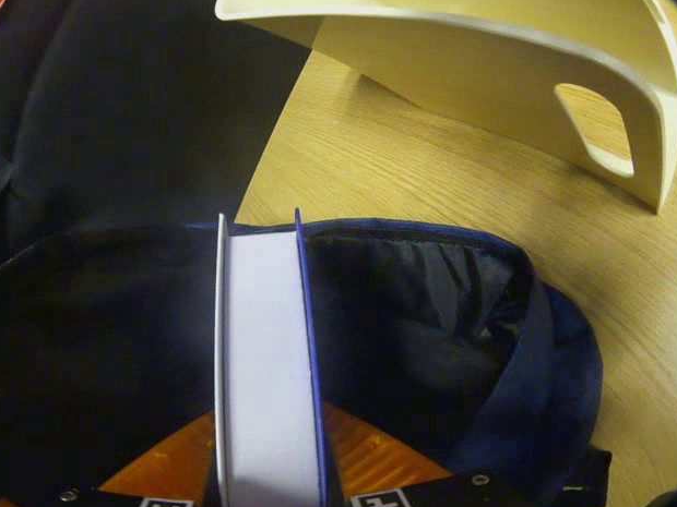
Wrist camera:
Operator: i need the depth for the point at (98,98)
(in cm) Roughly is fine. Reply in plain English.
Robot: 23 centimeters.
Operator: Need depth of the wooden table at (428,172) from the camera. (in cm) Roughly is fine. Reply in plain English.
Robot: That's 25 centimeters.
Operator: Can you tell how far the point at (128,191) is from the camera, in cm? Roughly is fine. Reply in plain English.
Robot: The point at (128,191) sits about 31 centimeters away.
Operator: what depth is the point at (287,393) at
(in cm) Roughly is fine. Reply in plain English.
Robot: About 11 centimeters from the camera.
